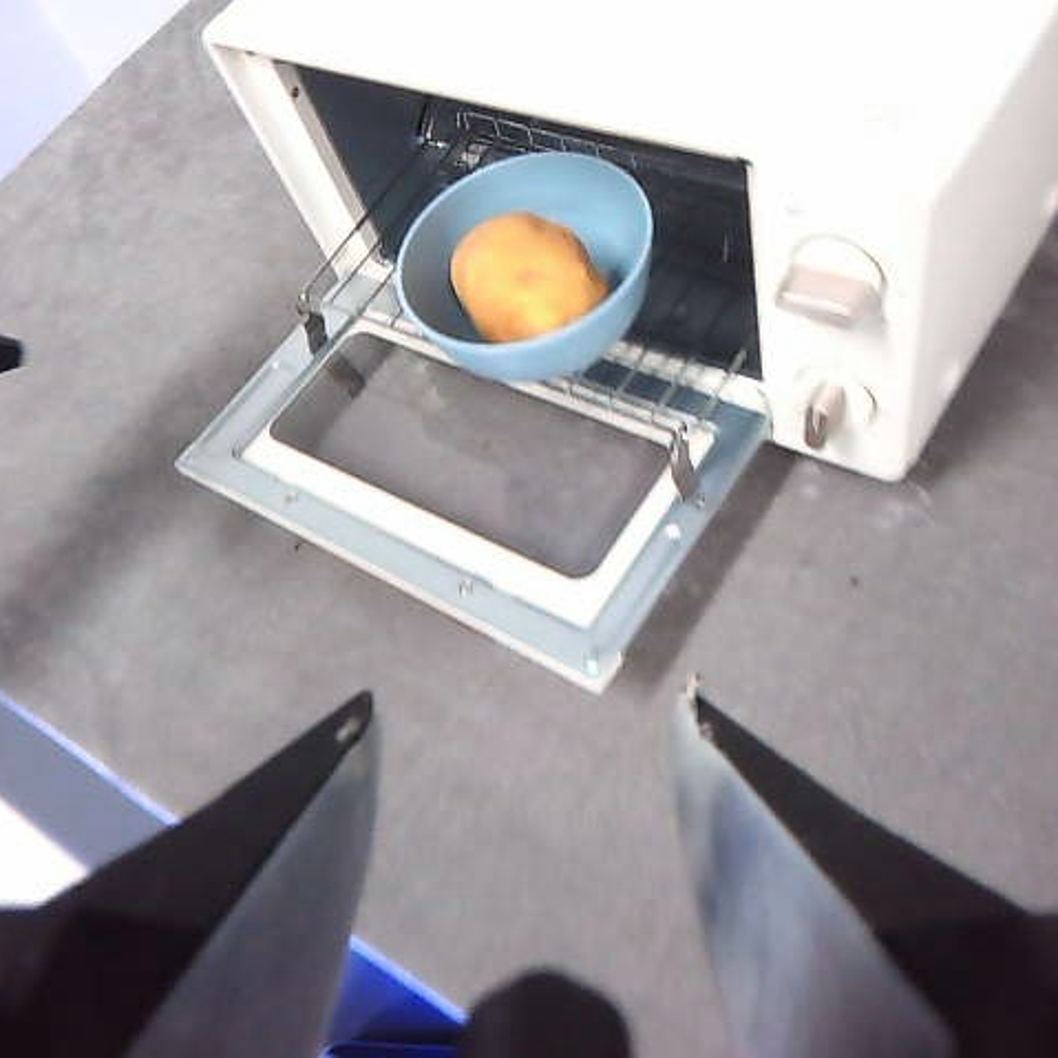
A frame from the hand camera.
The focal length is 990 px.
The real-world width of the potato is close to 6 centimeters.
